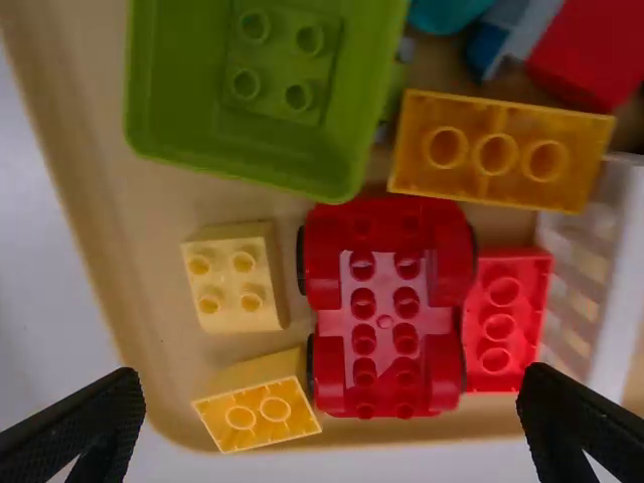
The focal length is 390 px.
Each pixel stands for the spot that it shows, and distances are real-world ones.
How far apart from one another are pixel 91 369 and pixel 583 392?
0.211m

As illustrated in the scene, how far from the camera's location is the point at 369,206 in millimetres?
140

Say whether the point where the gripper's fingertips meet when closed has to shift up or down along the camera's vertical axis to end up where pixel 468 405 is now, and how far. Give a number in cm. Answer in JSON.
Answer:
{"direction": "down", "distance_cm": 4.3}

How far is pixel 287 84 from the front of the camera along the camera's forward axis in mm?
127

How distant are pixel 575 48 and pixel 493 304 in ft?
0.289

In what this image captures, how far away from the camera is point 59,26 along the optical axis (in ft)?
0.462

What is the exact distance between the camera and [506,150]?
124 mm

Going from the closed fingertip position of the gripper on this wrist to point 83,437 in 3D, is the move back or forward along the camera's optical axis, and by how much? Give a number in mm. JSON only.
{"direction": "back", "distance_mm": 22}

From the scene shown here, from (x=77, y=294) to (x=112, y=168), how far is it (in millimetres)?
66

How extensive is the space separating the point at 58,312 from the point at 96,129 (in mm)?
92

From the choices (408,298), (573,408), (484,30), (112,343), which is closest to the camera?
(573,408)

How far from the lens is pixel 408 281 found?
0.477 feet

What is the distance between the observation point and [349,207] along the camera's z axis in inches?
5.53

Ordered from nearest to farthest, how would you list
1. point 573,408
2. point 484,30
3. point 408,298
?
point 573,408 < point 484,30 < point 408,298

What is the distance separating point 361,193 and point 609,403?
10.2cm

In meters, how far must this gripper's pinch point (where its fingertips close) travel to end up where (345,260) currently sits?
0.056

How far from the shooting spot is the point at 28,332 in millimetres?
190

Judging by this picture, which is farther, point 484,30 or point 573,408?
point 484,30

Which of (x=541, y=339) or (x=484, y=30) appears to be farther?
(x=541, y=339)

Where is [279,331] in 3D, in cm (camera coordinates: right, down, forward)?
(-2.4, 3.9, 18.0)

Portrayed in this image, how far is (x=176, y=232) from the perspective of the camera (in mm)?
165

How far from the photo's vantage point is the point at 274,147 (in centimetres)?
12.7

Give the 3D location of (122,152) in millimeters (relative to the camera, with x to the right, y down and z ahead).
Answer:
(-83, -37, 155)

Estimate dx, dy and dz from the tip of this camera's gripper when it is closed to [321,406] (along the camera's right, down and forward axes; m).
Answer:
(-0.004, 0.030, 0.062)

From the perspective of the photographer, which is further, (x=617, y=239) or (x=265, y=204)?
(x=265, y=204)

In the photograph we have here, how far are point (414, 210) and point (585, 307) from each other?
0.227 feet

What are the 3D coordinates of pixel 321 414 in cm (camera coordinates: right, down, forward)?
(-0.5, 8.3, 19.3)
